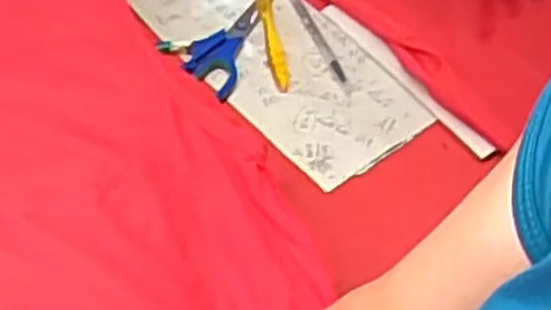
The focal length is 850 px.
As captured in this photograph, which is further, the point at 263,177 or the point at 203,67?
the point at 203,67

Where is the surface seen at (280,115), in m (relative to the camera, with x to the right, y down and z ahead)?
(0.004, -0.032, 0.686)

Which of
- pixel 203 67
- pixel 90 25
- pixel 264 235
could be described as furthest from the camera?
pixel 203 67

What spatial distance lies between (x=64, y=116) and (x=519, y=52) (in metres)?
0.435

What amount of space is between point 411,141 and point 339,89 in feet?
0.253

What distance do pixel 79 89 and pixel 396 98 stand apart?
28.2 centimetres

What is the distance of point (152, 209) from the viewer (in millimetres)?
529

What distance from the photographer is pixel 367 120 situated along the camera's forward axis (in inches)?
27.40

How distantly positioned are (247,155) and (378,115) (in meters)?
0.169

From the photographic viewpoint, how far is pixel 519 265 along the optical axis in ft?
0.968

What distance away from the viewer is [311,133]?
679 mm

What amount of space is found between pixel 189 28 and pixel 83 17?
0.139 m

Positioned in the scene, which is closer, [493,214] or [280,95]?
[493,214]

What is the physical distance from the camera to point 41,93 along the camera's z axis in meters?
0.566

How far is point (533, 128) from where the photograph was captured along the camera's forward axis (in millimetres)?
296

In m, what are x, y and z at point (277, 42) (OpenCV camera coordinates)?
(0.001, -0.099, 0.749)

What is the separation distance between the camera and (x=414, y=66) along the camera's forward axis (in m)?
0.735

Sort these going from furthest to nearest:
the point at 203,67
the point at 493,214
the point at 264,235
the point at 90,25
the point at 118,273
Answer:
1. the point at 203,67
2. the point at 90,25
3. the point at 264,235
4. the point at 118,273
5. the point at 493,214

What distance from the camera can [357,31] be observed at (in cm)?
76.4

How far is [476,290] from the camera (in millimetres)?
315

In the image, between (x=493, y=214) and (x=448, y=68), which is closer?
(x=493, y=214)

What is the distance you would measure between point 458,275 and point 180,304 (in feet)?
0.716

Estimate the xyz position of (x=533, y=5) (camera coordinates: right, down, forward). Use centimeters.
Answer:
(25.6, -14.9, 84.1)
